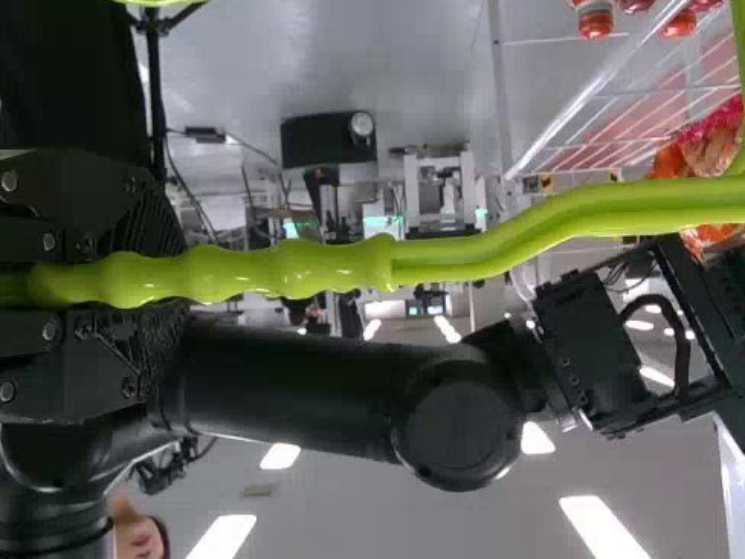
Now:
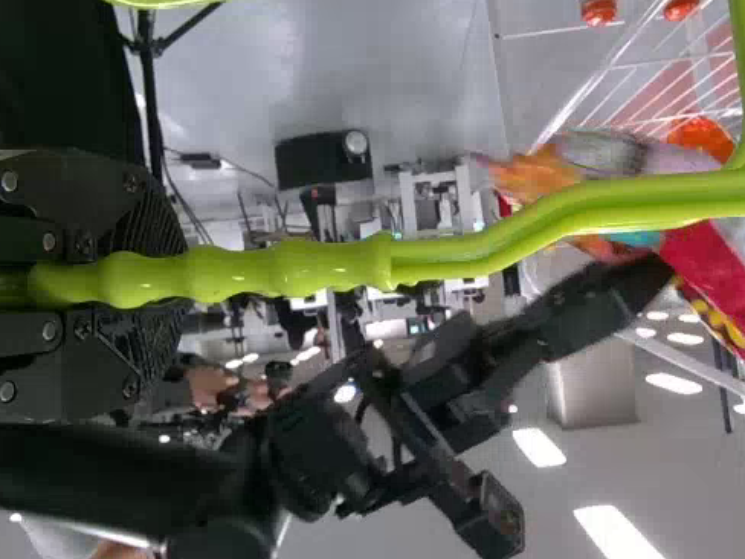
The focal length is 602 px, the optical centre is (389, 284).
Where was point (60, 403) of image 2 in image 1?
on the gripper
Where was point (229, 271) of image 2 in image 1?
moved
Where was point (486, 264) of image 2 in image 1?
moved
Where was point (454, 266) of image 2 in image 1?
moved
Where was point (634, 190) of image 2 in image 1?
moved
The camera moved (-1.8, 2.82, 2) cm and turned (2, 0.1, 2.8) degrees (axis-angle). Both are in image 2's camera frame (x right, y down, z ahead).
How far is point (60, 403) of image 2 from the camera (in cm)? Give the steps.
Same point in image 1: it moves with the camera, so can't triangulate
Estimated depth ≈ 14.4 cm
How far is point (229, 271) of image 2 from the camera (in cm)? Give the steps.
Same point in image 1: it moved, so can't triangulate
Estimated depth ≈ 14.7 cm
